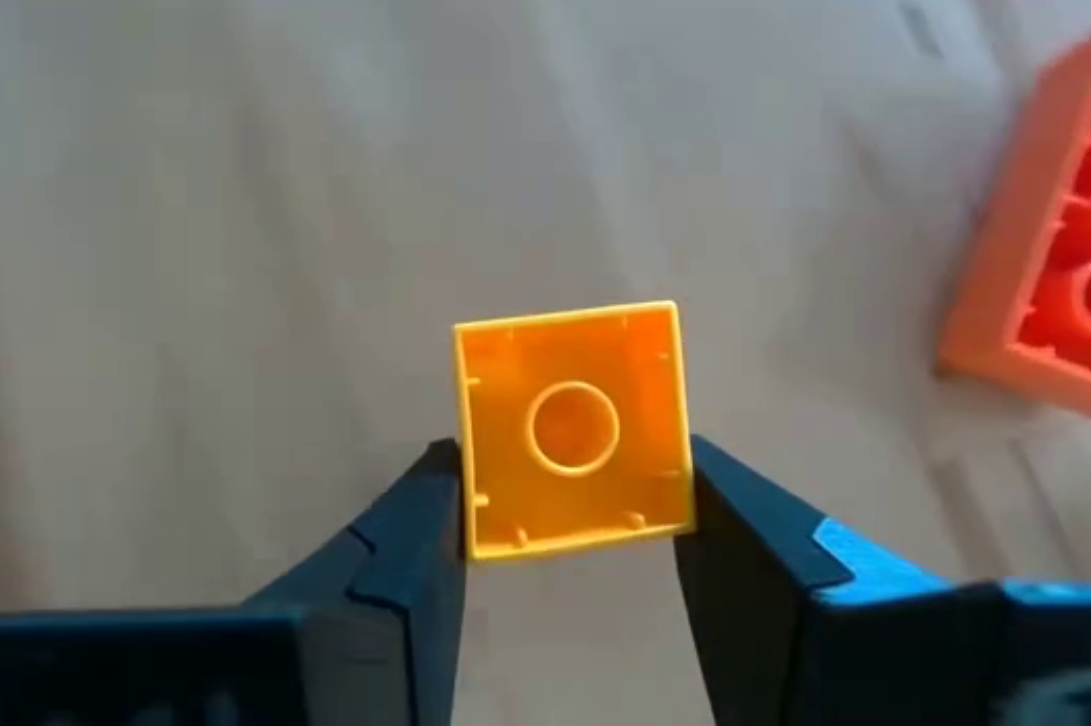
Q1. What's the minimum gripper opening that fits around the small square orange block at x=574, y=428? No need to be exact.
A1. Approximately 3 centimeters.

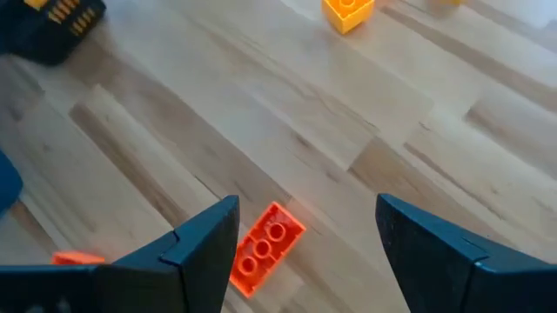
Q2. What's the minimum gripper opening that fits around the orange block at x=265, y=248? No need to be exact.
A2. Approximately 3 centimeters.

